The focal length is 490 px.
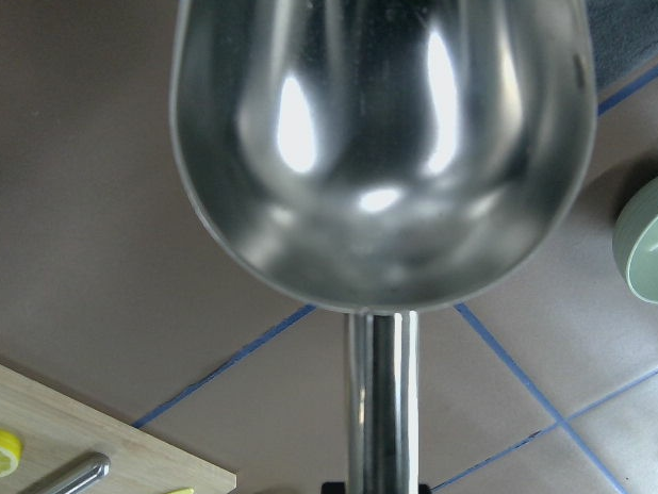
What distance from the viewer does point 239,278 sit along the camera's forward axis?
0.420 metres

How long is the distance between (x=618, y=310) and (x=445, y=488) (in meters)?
0.356

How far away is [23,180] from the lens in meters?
0.339

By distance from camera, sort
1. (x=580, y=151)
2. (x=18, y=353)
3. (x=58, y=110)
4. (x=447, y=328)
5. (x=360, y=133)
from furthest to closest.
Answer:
(x=447, y=328) > (x=18, y=353) > (x=58, y=110) > (x=580, y=151) > (x=360, y=133)

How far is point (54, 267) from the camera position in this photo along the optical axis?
0.385 m

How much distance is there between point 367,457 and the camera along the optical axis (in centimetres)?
11.0

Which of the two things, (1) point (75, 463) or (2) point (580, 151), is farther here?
(1) point (75, 463)

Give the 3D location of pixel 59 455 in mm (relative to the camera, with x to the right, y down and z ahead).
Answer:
(-268, 207, 492)

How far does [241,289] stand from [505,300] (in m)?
0.260

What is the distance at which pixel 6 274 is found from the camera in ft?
1.249

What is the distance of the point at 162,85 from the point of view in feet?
1.042

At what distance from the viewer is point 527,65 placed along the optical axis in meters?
0.132

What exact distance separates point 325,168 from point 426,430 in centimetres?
55.3

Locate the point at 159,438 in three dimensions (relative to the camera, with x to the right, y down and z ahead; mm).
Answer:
(-181, 204, 527)

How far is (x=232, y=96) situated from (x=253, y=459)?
21.27 inches

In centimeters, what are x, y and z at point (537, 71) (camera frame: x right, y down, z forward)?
(5.7, -4.8, 13.4)

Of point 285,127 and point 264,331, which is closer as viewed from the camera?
point 285,127

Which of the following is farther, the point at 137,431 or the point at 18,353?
the point at 137,431

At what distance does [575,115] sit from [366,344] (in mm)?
92

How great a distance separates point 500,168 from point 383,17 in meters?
0.049

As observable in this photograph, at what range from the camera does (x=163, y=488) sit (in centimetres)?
55.5

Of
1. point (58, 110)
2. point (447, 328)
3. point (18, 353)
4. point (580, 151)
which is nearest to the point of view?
point (580, 151)

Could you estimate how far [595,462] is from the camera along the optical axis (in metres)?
0.733
